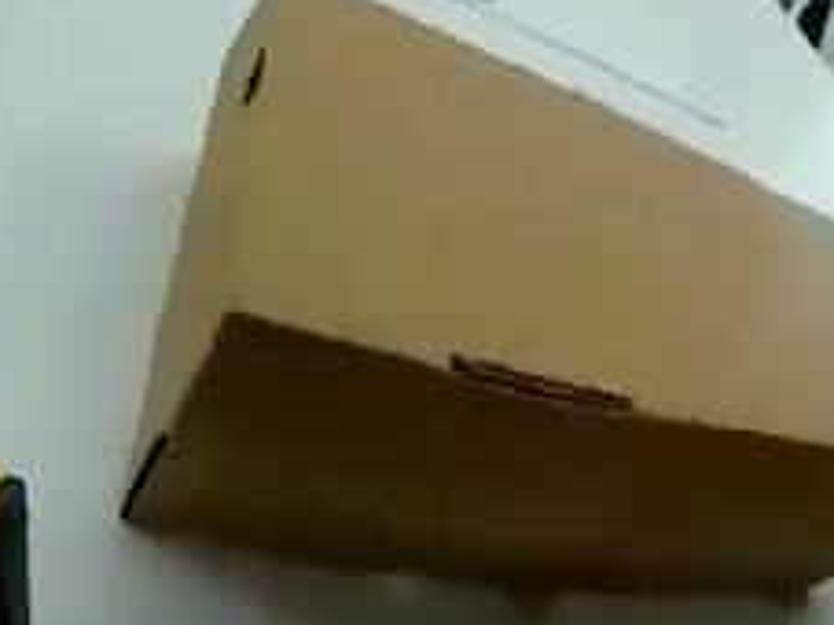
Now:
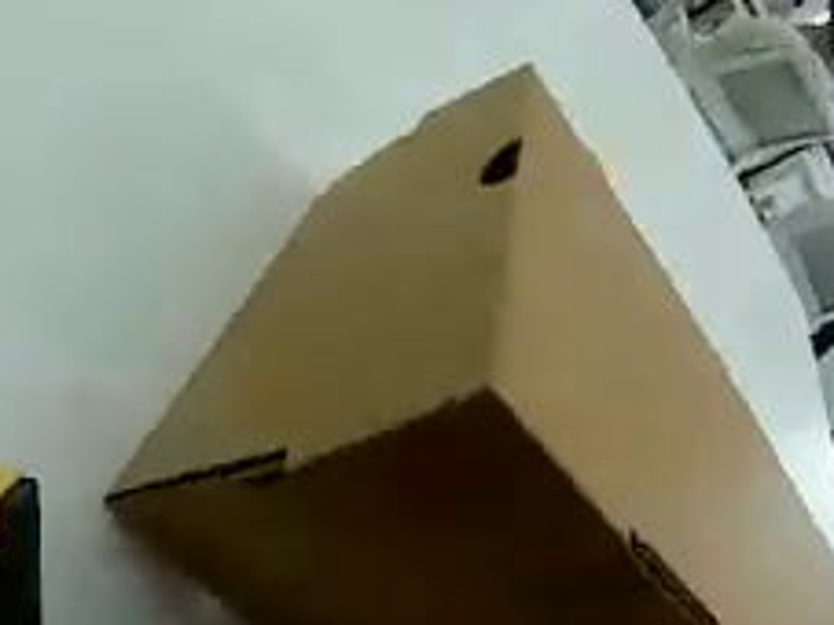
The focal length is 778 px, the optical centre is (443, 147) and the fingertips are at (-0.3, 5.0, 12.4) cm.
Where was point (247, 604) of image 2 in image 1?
[266, 539]
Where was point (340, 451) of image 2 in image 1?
[198, 389]
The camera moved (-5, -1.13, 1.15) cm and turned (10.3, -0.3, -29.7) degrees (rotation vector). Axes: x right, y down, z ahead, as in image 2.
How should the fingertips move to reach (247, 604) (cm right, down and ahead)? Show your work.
Match in image 1: (266, 539)
Lens distortion: significant, but it mostly cancels in the depth
Without the rotation = (266, 539) rotated by (-10.3, 0.3, 29.7) degrees = (27, 566)
Shift in x = 27 − 247 = -220 px
Pixels from centre = 27 − 443 = -416 px
Depth = (focal length × move right − pixels from centre × move ahead) ÷ shift = (778 × (-5) − (-416) × 1.15) ÷ (-220) = (-3890 − (-478.4)) ÷ (-220) = -3411.6 ÷ (-220) = 15.5 cm
Right of the camera ≈ -4.6 cm
Down from the camera ≈ 10.7 cm
Offset = (right, down, depth) − fingertips = (-4.6, 10.7, 15.5) − (-0.3, 5.0, 12.4) = (-4.3, 5.7, 3.1) cm
Between the fingers? no
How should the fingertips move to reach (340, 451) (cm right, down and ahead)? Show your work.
Match in image 1: (198, 389)
Lens distortion: significant, but it mostly cancels in the depth
Without the rotation = (198, 389) rotated by (-10.3, 0.3, 29.7) degrees = (59, 379)
Shift in x = 59 − 340 = -281 px
Pixels from centre = 59 − 443 = -384 px
Depth = (focal length × move right − pixels from centre × move ahead) ÷ shift = (778 × (-5) − (-384) × 1.15) ÷ (-281) = (-3890 − (-441.6)) ÷ (-281) = -3448.4 ÷ (-281) = 12.3 cm
Right of the camera ≈ -1.7 cm
Down from the camera ≈ 5.1 cm
Offset = (right, down, depth) − fingertips = (-1.7, 5.1, 12.3) − (-0.3, 5.0, 12.4) = (-1.4, 0.1, -0.1) cm
Between the fingers? yes
